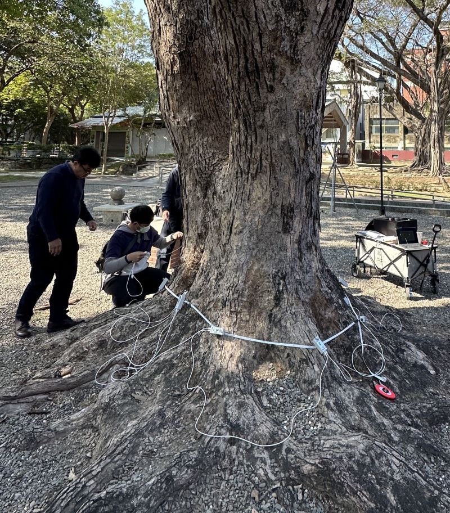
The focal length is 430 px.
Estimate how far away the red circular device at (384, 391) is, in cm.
268.9
